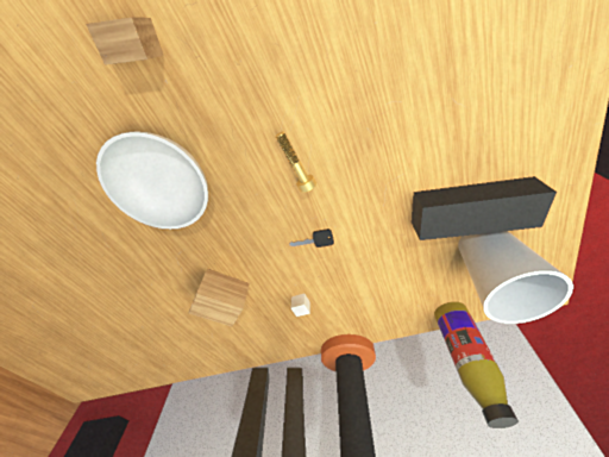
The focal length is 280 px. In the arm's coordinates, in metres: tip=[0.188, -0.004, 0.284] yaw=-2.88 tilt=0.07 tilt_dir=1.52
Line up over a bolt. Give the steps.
Bolt: at (295, 162)
Spot straight below the gripper: (298, 173)
Error right in the image ≈ -0.003 m
Error up in the image ≈ 0.010 m
Image right, in the arm's axes = (cos(yaw), sin(yaw)) = (cos(-2.88), sin(-2.88)) = (-0.966, -0.259)
Image up, in the arm's axes = (-sin(yaw), cos(yaw)) = (0.259, -0.966)
Move = error right × image right + error up × image up = -0.003 × (-0.966, -0.259) + 0.010 × (0.259, -0.966) = (0.005, -0.009) m
New position = tip + move = (0.188, -0.004) + (0.005, -0.009) = (0.193, -0.013) m
Distance to move = √(0.005² + (-0.009)²) = 0.010 m
Lined up before the move (within 0.02 m)? 0.010 < 0.02, so yes
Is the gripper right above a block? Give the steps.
Block: at (125, 39)
Spot straight below the gripper: (298, 173)
Error right in the image ≈ -0.121 m
Error up in the image ≈ 0.105 m
Image right, in the arm's axes = (cos(yaw), sin(yaw)) = (cos(-2.88), sin(-2.88)) = (-0.966, -0.259)
Image up, in the arm's axes = (-sin(yaw), cos(yaw)) = (0.259, -0.966)
Move = error right × image right + error up × image up = -0.121 × (-0.966, -0.259) + 0.105 × (0.259, -0.966) = (0.144, -0.070) m
New position = tip + move = (0.188, -0.004) + (0.144, -0.070) = (0.332, -0.074) m
Distance to move = √(0.144² + (-0.070)²) = 0.160 m
Lined up (within 0.02 m)? 0.160 ≥ 0.02, so no
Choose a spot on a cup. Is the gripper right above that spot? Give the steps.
Cup: at (507, 264)
Spot straight below the gripper: (298, 173)
Error right in the image ≈ 0.194 m
Error up in the image ≈ -0.060 m
Image right, in the arm's axes = (cos(yaw), sin(yaw)) = (cos(-2.88), sin(-2.88)) = (-0.966, -0.259)
Image up, in the arm's axes = (-sin(yaw), cos(yaw)) = (0.259, -0.966)
Move = error right × image right + error up × image up = 0.194 × (-0.966, -0.259) + (-0.060) × (0.259, -0.966) = (-0.203, 0.008) m
New position = tip + move = (0.188, -0.004) + (-0.203, 0.008) = (-0.015, 0.004) m
Distance to move = √((-0.203)² + 0.008²) = 0.203 m
Lined up (within 0.02 m)? 0.203 ≥ 0.02, so no
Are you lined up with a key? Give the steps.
Key: at (318, 239)
Spot straight below the gripper: (298, 173)
Error right in the image ≈ 0.023 m
Error up in the image ≈ -0.090 m
Image right, in the arm's axes = (cos(yaw), sin(yaw)) = (cos(-2.88), sin(-2.88)) = (-0.966, -0.259)
Image up, in the arm's axes = (-sin(yaw), cos(yaw)) = (0.259, -0.966)
Move = error right × image right + error up × image up = 0.023 × (-0.966, -0.259) + (-0.090) × (0.259, -0.966) = (-0.046, 0.081) m
New position = tip + move = (0.188, -0.004) + (-0.046, 0.081) = (0.142, 0.077) m
Distance to move = √((-0.046)² + 0.081²) = 0.093 m
Lined up (within 0.02 m)? 0.093 ≥ 0.02, so no
